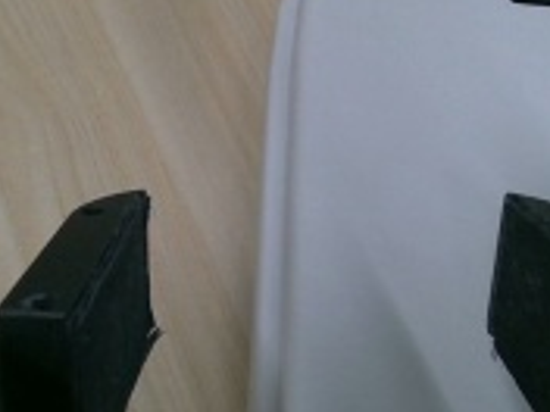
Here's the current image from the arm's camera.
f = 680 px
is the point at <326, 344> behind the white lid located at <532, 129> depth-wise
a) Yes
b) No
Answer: b) No
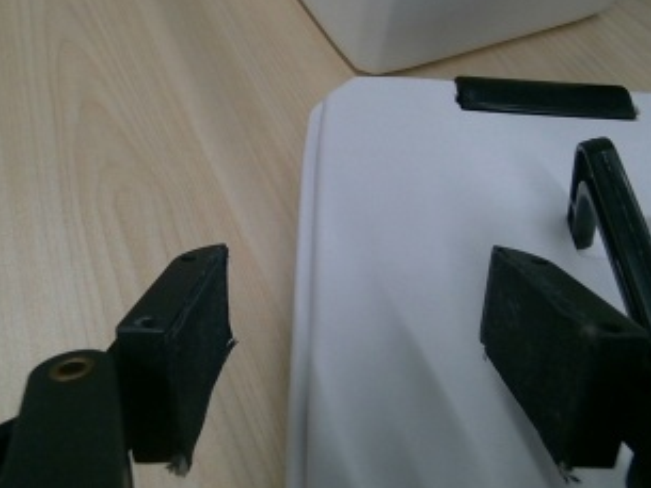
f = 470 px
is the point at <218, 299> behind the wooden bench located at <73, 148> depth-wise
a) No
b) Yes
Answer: a) No
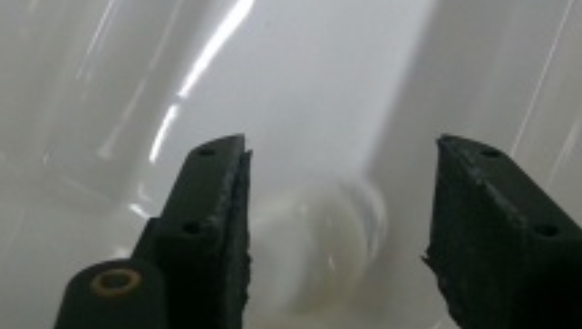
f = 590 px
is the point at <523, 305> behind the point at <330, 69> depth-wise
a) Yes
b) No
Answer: b) No
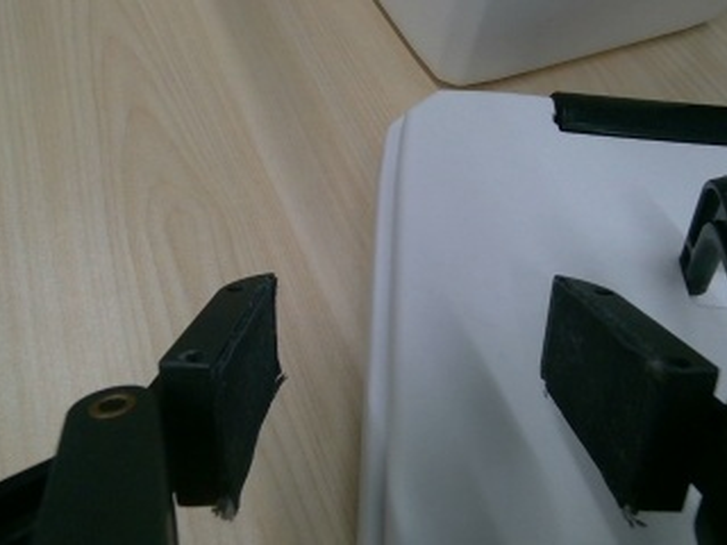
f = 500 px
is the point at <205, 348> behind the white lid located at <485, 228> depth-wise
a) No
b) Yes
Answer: a) No
